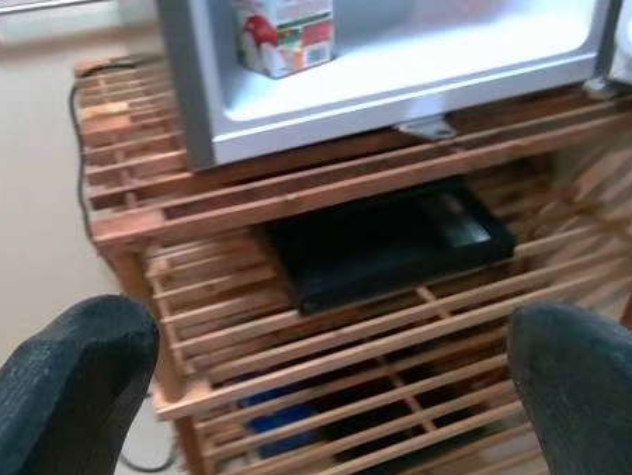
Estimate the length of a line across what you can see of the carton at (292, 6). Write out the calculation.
Real size ≈ 8.9 cm
Edges: (232, 9), (332, 5)
Size in the image = √((332 - 232)² + (9 - 5)²) = 100 px
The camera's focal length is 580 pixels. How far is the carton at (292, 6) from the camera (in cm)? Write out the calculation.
Depth = focal length · real size / size in the image = 580 · 8.9 / 100 = 51.6 cm
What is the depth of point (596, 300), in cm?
67.9
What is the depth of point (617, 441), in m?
0.072
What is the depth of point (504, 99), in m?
0.511
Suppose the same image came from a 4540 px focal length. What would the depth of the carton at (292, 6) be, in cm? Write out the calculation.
Depth = focal length · real size / size in the image = 4540 · 8.9 / 100 = 404.1 cm
